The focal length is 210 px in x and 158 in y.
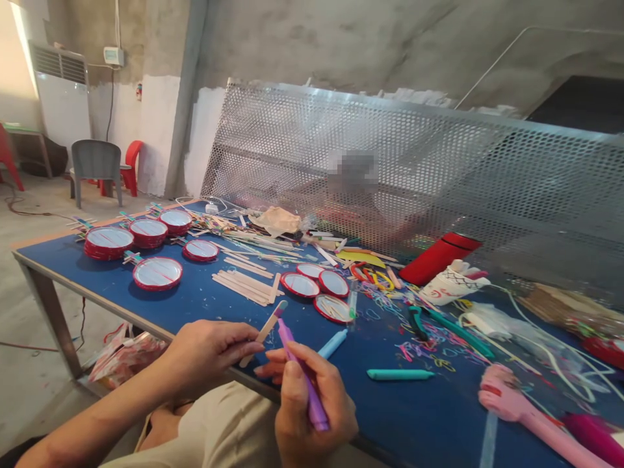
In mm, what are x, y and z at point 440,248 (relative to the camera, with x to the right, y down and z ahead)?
(286, 44, 640)

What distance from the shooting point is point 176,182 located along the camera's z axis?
7.150 ft

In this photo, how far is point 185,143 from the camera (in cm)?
202.4

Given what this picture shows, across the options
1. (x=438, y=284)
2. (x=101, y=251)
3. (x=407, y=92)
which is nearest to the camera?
(x=101, y=251)

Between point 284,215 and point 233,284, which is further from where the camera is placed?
point 284,215

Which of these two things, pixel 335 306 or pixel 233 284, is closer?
pixel 233 284

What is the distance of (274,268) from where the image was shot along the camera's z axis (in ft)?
1.507

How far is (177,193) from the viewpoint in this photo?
228.1 centimetres

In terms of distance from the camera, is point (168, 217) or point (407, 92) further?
point (407, 92)

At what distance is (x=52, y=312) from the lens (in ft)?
0.974

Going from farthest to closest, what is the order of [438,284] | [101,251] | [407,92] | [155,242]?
[407,92] > [438,284] > [155,242] > [101,251]

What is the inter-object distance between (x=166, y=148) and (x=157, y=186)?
26.28 inches

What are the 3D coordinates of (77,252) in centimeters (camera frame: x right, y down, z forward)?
(-39.0, 4.5, 24.2)

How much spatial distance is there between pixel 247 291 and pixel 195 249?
0.150m

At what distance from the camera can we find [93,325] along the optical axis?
74.3cm

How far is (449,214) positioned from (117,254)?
174.7 centimetres

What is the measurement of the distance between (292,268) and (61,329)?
636 millimetres

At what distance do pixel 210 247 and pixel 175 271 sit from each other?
131mm

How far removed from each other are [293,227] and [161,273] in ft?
1.396

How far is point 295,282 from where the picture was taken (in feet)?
1.385

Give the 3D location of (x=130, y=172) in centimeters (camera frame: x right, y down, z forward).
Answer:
(-198.0, -94.4, 178.9)

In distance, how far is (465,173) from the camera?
1.644 metres

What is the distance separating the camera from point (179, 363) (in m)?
0.167
